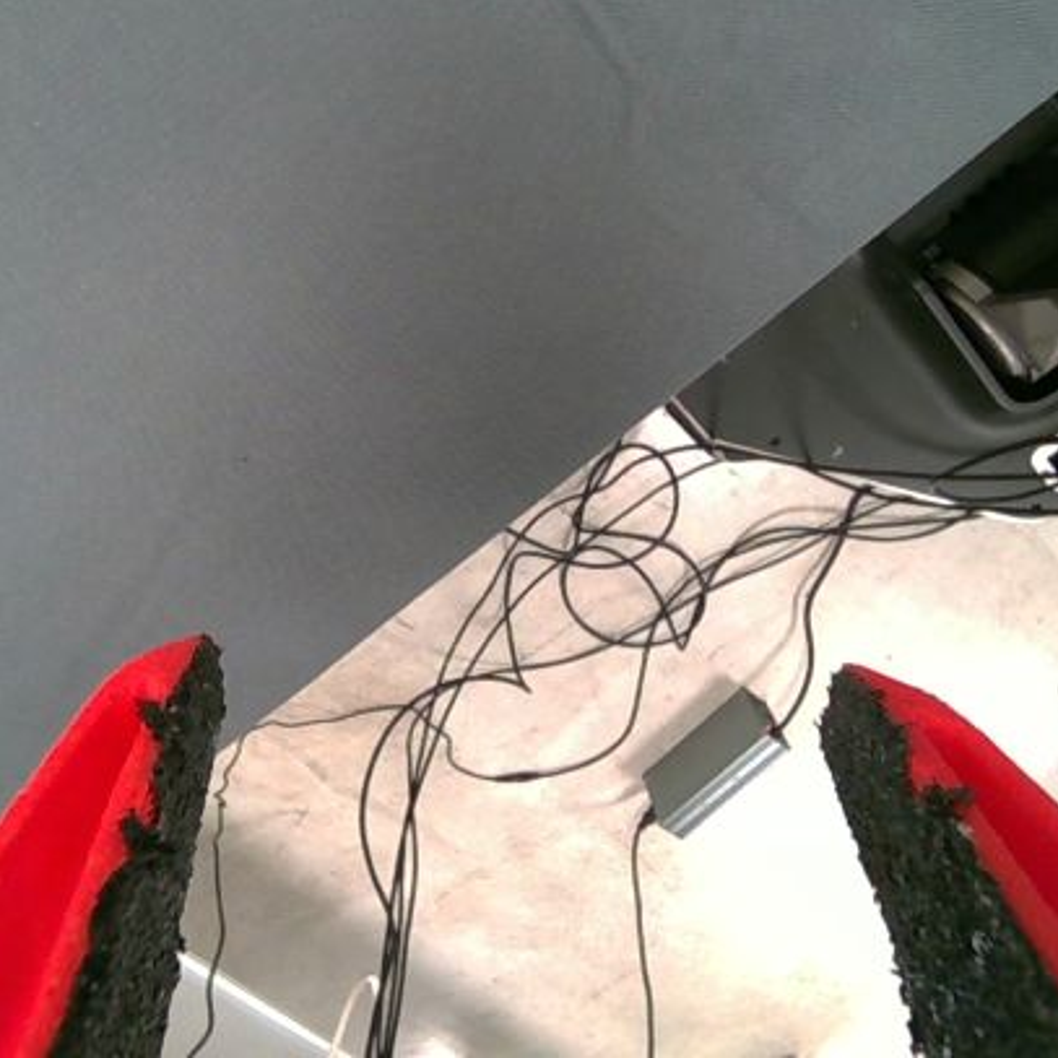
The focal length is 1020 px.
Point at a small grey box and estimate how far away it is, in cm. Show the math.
Pixel: (734, 744)
Endpoints: (654, 813), (767, 714)
Apparent size = √((767 - 654)² + (813 - 714)²) = 150 px
True size ≈ 21.8 cm
Depth = focal length · true size / apparent size = 1020 · 21.8 / 150 = 148.2 cm
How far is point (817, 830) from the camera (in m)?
1.56
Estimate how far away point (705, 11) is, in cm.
21.2
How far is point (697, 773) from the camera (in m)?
1.42
